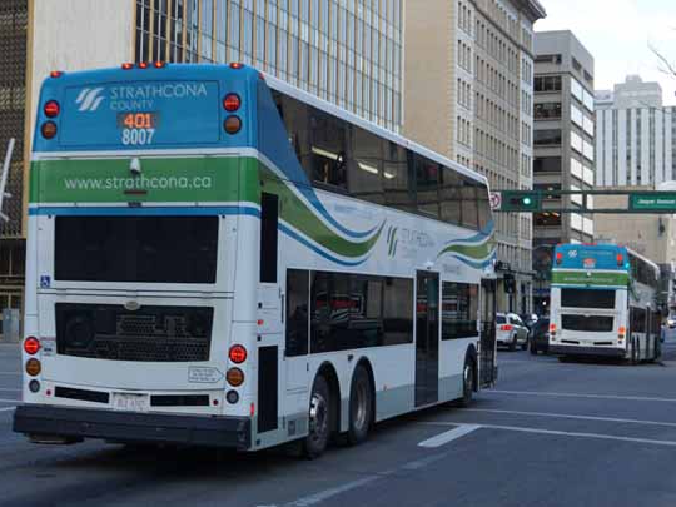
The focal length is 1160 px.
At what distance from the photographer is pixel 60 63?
55.3 meters

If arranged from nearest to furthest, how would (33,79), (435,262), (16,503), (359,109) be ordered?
(16,503) < (435,262) < (33,79) < (359,109)

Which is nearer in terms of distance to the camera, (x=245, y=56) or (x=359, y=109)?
(x=245, y=56)

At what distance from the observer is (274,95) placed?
11.4 metres

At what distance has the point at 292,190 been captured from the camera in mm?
11657

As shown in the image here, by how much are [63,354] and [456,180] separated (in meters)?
8.68

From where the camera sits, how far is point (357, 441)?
13.9 m

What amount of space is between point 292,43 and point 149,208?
5729 cm

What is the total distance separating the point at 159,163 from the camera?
1084 centimetres

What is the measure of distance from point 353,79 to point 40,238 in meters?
64.0

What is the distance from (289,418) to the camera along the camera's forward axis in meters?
11.5

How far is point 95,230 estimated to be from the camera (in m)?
11.0

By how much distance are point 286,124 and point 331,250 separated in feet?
5.62

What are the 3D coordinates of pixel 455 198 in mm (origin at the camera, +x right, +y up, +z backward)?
(1818, 856, -18103)

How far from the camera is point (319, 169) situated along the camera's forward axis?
12475mm

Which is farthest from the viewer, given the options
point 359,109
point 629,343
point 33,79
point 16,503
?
point 359,109

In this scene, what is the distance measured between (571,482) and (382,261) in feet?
13.1

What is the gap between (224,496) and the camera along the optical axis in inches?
397

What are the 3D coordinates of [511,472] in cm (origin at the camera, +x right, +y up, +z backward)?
(181, -228, -1216)

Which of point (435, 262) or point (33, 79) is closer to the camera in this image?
point (435, 262)

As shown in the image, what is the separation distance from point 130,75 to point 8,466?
13.1 ft

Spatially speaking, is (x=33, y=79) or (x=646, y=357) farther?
(x=33, y=79)

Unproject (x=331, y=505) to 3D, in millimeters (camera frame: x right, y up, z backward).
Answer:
(-58, -2108, -9743)
